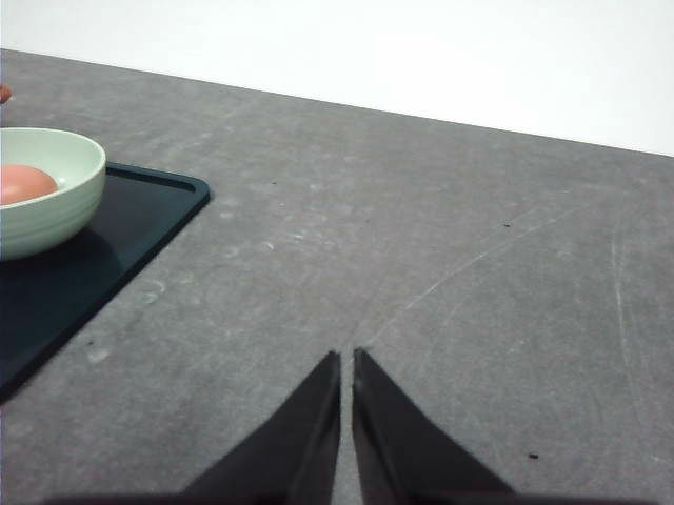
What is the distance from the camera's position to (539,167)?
57.8 cm

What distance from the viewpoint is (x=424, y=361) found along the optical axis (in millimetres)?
290

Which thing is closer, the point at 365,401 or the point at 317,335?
the point at 365,401

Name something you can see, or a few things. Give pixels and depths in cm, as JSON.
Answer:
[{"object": "egg", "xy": [23, 182], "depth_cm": 32.9}]

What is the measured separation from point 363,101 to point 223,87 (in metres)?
0.21

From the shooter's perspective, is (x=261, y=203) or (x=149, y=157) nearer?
(x=261, y=203)

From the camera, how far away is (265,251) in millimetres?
370

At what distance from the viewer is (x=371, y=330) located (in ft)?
1.01

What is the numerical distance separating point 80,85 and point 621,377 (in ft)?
2.33

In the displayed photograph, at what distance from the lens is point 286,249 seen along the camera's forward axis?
0.38 metres

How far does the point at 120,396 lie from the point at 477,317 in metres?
0.23

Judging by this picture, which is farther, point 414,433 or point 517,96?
point 517,96

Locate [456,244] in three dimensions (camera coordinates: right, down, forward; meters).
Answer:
(0.095, -0.006, 0.409)

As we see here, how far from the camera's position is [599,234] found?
0.45 meters

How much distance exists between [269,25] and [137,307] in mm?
516

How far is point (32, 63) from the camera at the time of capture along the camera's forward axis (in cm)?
71.7

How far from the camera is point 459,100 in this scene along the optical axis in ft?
2.24

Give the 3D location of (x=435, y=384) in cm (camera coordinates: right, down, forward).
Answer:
(5.2, 7.7, 27.5)
